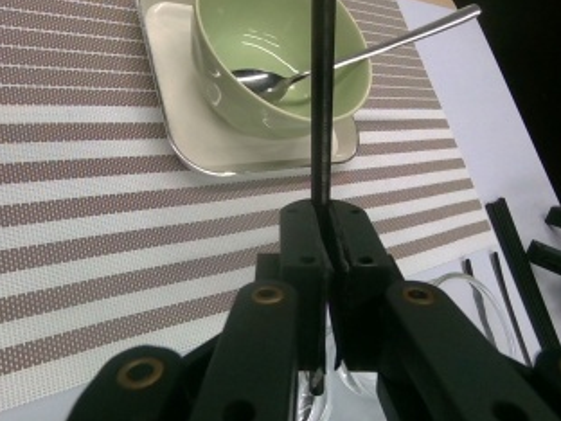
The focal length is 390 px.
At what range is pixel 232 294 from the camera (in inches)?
9.30

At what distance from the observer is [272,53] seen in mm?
292

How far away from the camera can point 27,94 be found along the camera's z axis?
0.704 ft

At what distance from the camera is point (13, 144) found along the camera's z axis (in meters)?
0.20

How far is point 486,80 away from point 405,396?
0.52 metres

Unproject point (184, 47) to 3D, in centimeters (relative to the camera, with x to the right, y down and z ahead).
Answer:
(-6.8, -11.5, 27.2)

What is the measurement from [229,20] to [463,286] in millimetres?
287

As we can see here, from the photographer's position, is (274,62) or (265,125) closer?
(265,125)

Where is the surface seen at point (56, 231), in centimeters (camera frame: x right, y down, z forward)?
(-11.6, 1.1, 20.0)

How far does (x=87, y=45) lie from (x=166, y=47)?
0.163 feet

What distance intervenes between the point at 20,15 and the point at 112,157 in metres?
0.10

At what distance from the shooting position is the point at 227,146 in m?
0.26

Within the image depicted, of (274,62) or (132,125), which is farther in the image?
(274,62)

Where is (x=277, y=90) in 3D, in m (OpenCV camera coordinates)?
(-0.002, -0.080, 0.261)

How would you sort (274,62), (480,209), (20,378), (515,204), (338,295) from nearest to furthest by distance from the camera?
(338,295), (20,378), (274,62), (480,209), (515,204)

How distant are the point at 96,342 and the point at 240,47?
0.21 metres

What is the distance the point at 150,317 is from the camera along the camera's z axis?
0.21 meters

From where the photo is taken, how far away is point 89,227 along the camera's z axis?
0.21 metres

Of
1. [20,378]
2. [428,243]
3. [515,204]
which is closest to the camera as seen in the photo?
[20,378]

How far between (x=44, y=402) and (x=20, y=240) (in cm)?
7.7

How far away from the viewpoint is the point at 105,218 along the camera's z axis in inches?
8.43

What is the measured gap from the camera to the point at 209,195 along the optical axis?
249 mm
